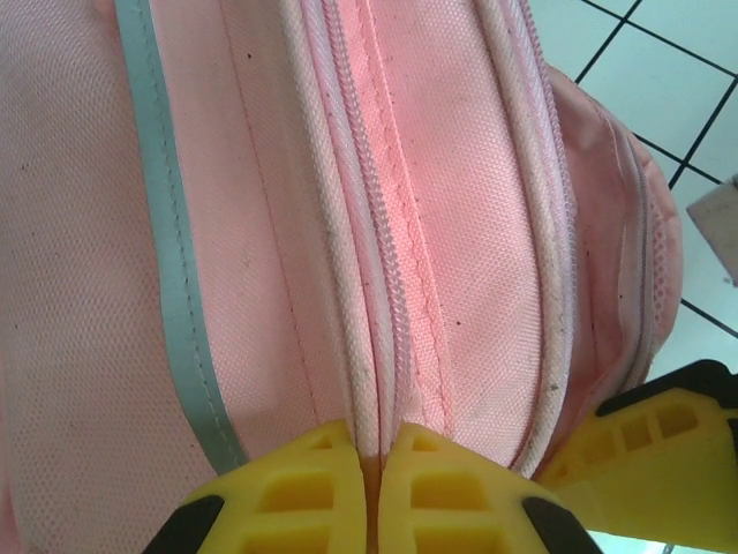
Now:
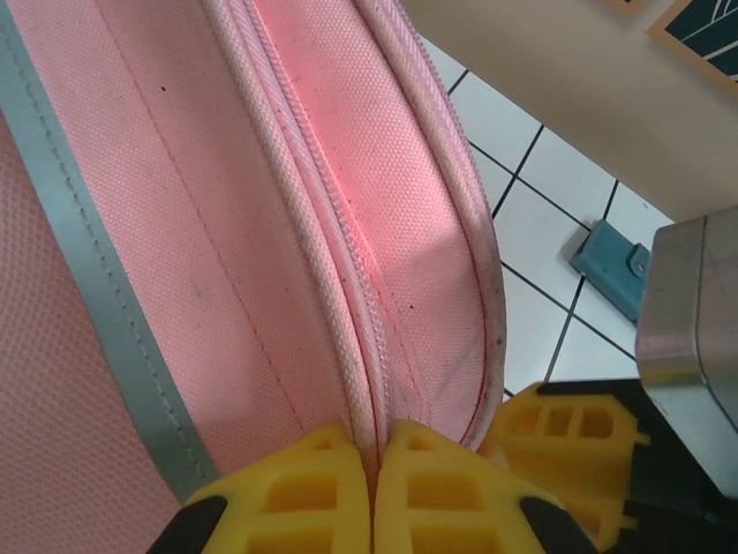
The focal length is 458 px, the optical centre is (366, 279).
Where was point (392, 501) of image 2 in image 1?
on the gripper
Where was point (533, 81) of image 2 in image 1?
out of view
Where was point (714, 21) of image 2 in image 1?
out of view
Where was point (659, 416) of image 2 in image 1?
out of view
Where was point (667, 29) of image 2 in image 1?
out of view
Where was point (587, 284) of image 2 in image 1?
out of view
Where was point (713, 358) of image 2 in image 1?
out of view
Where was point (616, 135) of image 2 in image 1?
out of view
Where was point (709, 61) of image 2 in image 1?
out of view
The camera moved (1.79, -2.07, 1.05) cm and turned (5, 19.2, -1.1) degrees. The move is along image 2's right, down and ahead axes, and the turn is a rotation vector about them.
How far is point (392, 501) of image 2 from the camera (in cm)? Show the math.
Same point in image 1: it moves with the camera, so can't triangulate
Depth by eye ~ 6.2 cm
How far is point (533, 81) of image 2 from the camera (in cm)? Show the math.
Same point in image 1: out of view, so can't triangulate
Depth by eye ~ 50.8 cm
